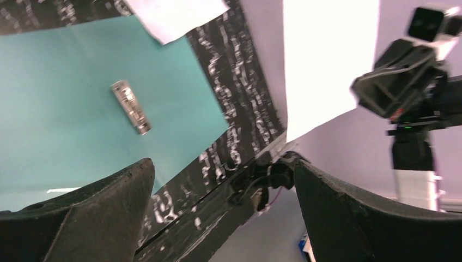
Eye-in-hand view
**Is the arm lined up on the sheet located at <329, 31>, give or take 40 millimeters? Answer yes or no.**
no

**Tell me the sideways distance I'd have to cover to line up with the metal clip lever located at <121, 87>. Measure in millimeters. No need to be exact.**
Just about 182 millimeters to the left.

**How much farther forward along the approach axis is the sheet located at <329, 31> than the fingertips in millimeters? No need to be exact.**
It's 128 millimeters.

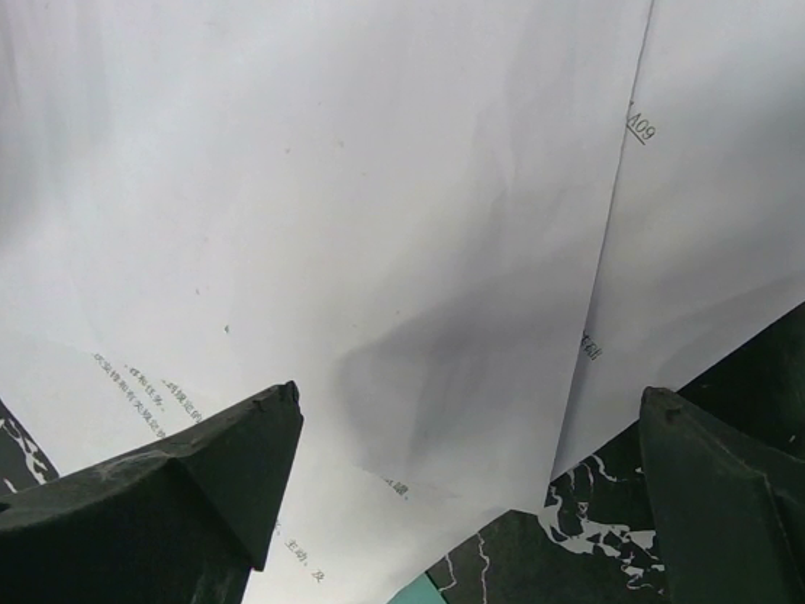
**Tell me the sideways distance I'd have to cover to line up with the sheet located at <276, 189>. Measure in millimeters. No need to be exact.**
Just about 52 millimeters to the left.

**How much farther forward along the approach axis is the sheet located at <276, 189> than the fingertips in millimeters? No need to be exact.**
It's 57 millimeters.

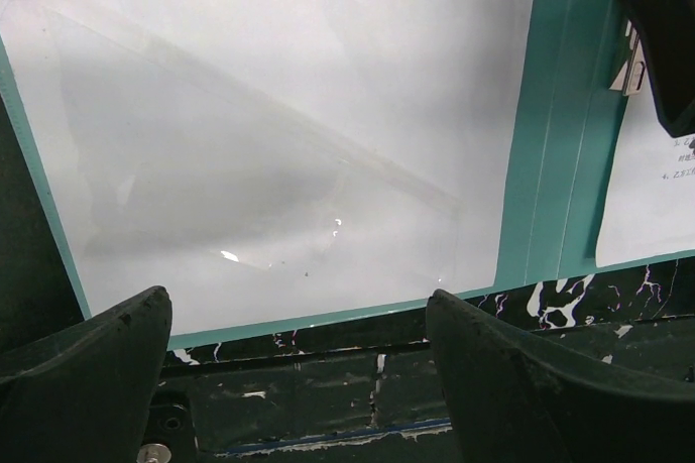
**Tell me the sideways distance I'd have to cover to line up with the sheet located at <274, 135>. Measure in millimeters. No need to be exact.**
Just about 10 millimeters to the left.

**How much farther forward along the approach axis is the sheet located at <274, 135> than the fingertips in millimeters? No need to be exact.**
It's 74 millimeters.

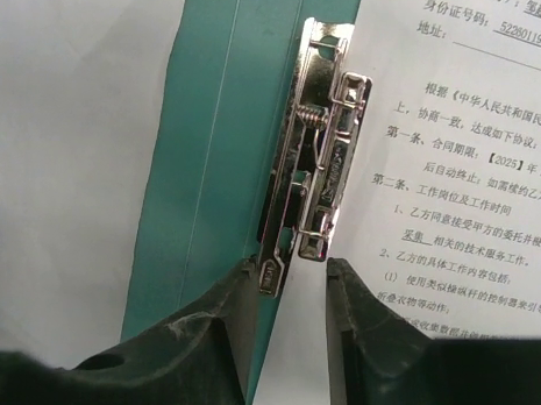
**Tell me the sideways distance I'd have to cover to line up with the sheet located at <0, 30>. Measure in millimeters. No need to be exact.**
Just about 97 millimeters to the left.

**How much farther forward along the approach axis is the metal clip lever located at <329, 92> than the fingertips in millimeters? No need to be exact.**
It's 64 millimeters.

